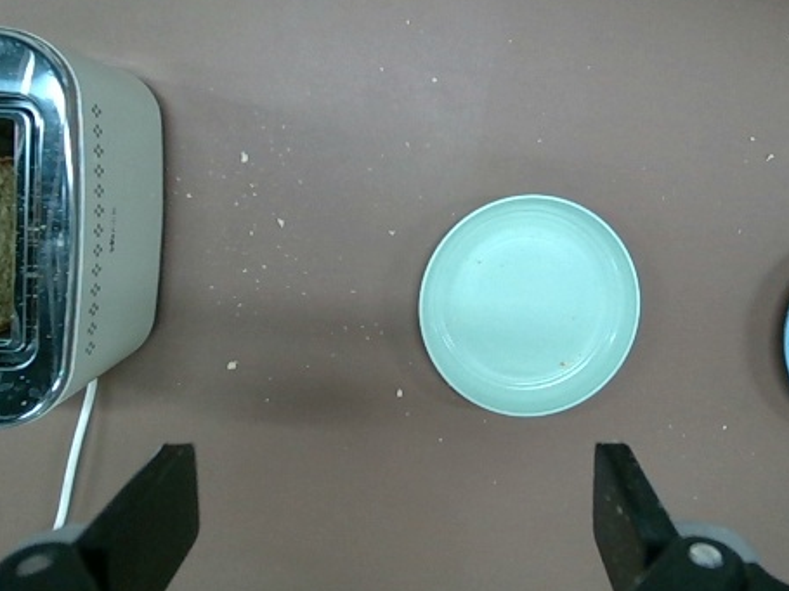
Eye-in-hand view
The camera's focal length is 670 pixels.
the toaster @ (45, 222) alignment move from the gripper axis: Left by 230 millimetres, up by 29 millimetres.
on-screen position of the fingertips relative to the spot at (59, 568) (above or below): Above.
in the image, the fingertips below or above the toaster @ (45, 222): Below.
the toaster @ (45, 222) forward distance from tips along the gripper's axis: 243 millimetres.
